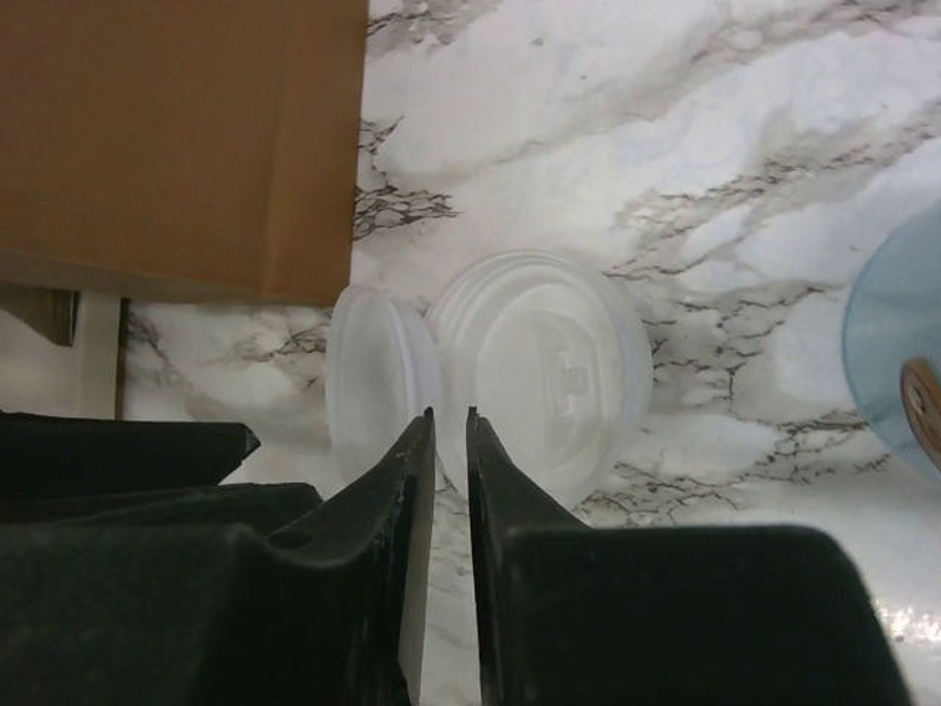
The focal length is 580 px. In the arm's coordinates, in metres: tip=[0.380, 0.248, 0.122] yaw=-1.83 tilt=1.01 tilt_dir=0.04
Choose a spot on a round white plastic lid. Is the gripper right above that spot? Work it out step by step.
Round white plastic lid: at (384, 375)
Where the gripper would land: (534, 421)
Gap right in the image: about -0.060 m
Gap up in the image: about 0.018 m
Image right, in the arm's axes = (cos(yaw), sin(yaw)) = (cos(-1.83), sin(-1.83)) = (-0.256, -0.967)
Image up, in the arm's axes = (-sin(yaw), cos(yaw)) = (0.967, -0.256)
Move = gap right * image right + gap up * image up = -0.060 * (-0.256, -0.967) + 0.018 * (0.967, -0.256) = (0.033, 0.053) m
Target = tip + move = (0.380, 0.248) + (0.033, 0.053) = (0.413, 0.301) m
Length of the move = sqrt(0.033^2 + 0.053^2) = 0.062 m
Lined up (within 0.02 m)? 0.062 >= 0.02, so no
